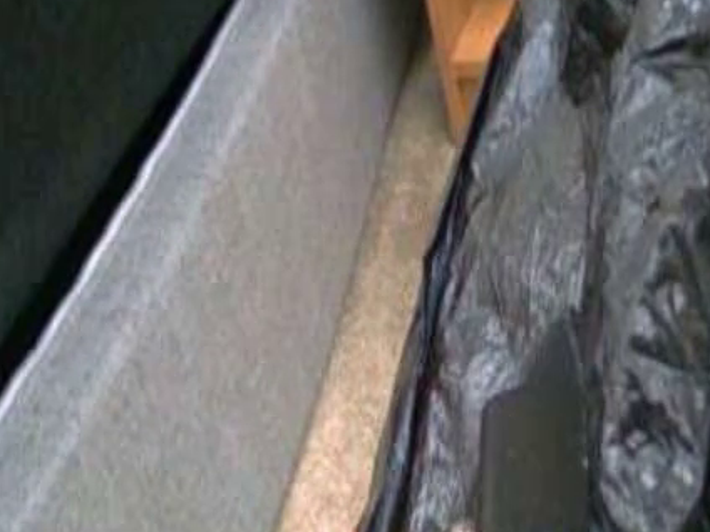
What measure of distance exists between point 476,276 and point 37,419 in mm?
331

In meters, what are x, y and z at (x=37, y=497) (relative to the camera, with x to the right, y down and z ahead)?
(-0.138, 0.078, 0.388)

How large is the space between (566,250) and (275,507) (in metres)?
0.455

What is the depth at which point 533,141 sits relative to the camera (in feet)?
0.443

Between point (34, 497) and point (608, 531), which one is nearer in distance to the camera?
point (608, 531)

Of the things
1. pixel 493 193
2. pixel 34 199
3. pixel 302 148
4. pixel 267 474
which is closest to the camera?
pixel 493 193

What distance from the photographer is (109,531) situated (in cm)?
42.2

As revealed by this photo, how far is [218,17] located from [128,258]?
193 millimetres

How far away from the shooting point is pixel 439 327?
0.438 feet

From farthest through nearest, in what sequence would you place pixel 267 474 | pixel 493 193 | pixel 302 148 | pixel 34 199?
pixel 302 148
pixel 267 474
pixel 34 199
pixel 493 193

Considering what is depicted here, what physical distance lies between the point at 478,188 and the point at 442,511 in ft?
0.142

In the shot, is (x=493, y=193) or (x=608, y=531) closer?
(x=608, y=531)

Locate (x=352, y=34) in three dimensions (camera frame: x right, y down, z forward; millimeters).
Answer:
(3, -147, 724)

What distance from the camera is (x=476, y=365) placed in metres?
0.125

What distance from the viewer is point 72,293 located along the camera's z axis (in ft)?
1.518

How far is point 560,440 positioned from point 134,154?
17.72 inches

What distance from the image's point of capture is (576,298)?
11.7 centimetres

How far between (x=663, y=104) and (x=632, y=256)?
1.7 cm

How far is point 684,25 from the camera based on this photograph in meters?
0.106

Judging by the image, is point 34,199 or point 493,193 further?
point 34,199

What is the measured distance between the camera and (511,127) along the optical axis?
0.457ft

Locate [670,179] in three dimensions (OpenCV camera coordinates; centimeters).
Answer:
(4.1, -0.9, 10.1)

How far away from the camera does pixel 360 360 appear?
634 mm
